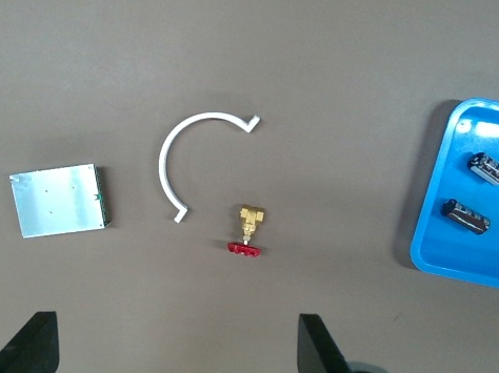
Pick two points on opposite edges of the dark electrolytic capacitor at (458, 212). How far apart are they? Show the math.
True size ~ 6.9 cm
Opposite edges: (443, 204), (486, 228)
Apparent size = sqrt((486 - 443)**2 + (228 - 204)**2) = 49 px
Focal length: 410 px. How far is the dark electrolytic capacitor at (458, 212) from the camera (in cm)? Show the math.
Depth = focal length * true size / apparent size = 410 * 6.9 / 49 = 57.7 cm
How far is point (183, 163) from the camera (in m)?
0.629
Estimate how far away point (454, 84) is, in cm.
59.6
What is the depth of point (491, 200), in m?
0.618
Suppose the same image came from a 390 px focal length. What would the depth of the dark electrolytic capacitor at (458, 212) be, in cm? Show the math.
Depth = focal length * true size / apparent size = 390 * 6.9 / 49 = 54.9 cm
